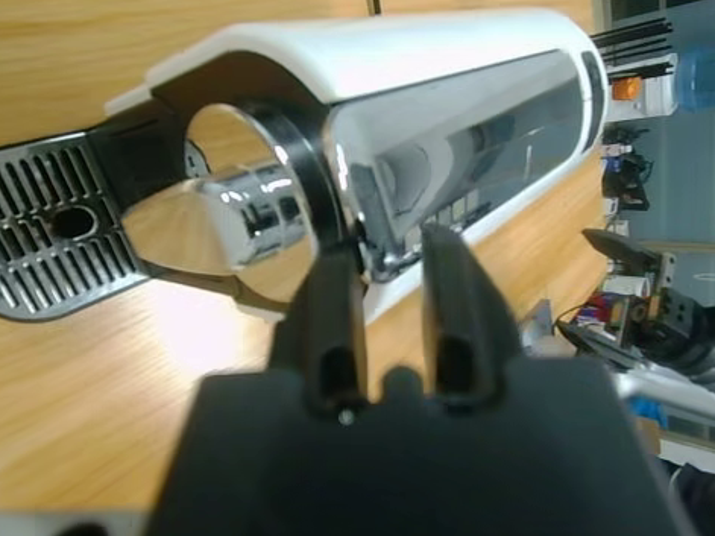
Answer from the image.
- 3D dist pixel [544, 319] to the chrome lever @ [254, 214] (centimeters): 66
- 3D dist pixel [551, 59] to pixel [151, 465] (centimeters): 33
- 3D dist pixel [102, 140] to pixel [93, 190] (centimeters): 3
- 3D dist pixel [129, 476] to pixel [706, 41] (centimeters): 275
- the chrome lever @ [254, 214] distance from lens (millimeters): 137
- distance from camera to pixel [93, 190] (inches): 10
